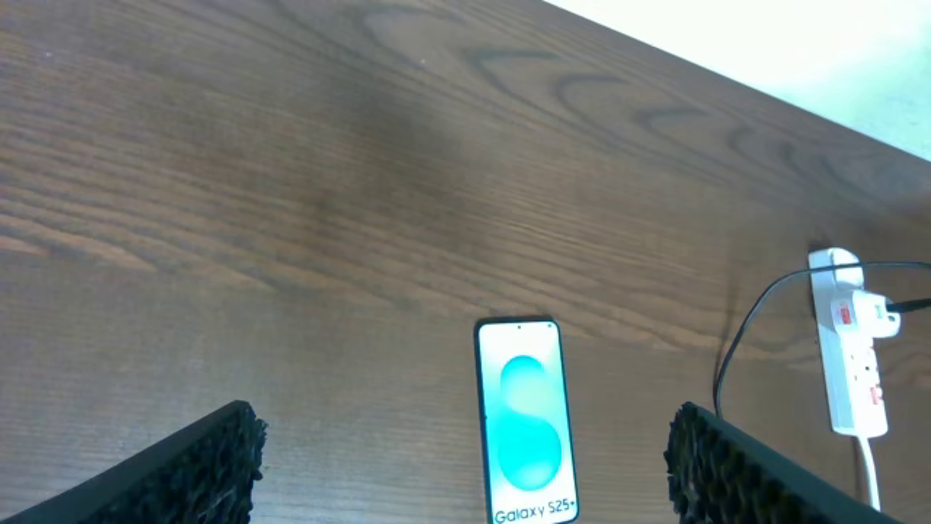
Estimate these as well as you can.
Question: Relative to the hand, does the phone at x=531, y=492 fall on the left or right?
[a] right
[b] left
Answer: a

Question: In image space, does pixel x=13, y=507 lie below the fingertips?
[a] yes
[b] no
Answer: a

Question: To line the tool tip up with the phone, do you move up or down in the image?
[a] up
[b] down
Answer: b

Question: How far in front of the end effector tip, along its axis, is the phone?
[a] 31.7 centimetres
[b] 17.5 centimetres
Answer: b

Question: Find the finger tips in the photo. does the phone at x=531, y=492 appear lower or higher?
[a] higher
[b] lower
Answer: b

